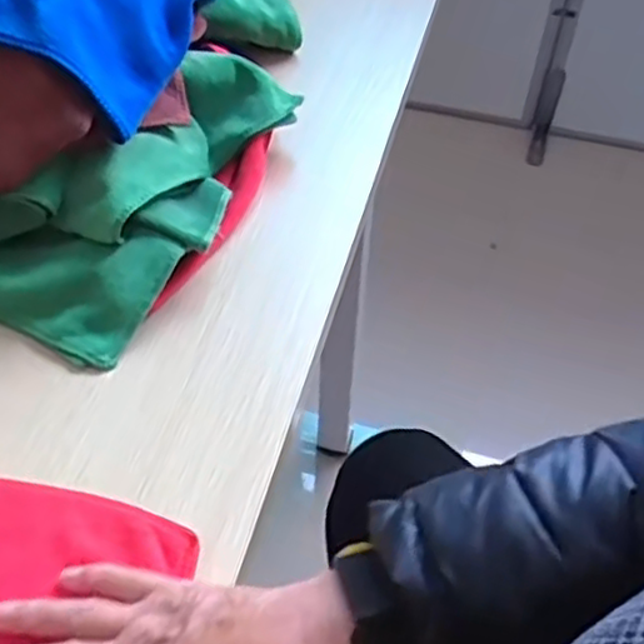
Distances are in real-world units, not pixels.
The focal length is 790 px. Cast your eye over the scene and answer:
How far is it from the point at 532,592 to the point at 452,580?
3.2 centimetres

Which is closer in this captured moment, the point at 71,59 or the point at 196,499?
the point at 196,499

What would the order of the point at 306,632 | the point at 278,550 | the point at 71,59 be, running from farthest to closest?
the point at 278,550 > the point at 71,59 > the point at 306,632

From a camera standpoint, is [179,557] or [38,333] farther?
[38,333]

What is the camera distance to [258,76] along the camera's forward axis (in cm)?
65.7

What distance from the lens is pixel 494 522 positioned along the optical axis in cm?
34.2

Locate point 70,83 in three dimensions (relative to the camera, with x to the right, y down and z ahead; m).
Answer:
(-0.166, -0.158, 0.504)

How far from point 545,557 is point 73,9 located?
0.448m

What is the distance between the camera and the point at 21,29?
50.0cm

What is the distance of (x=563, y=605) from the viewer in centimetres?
33.6

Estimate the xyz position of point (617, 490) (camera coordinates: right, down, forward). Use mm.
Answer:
(123, 70, 348)

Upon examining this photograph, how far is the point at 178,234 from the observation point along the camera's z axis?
0.540 metres

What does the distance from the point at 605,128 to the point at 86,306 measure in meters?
2.194

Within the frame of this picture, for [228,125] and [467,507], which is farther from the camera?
[228,125]

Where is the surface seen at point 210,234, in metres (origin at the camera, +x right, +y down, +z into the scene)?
(-0.080, -0.063, 0.562)

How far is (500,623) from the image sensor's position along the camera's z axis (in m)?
0.336

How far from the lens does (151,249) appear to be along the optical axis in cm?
53.2

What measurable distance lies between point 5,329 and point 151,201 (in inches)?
5.23

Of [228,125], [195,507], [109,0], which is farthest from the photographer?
[228,125]

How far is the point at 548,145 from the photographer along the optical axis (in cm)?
244.8

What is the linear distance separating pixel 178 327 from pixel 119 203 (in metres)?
0.093

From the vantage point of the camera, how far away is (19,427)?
0.494 meters

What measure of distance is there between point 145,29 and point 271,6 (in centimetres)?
25.3
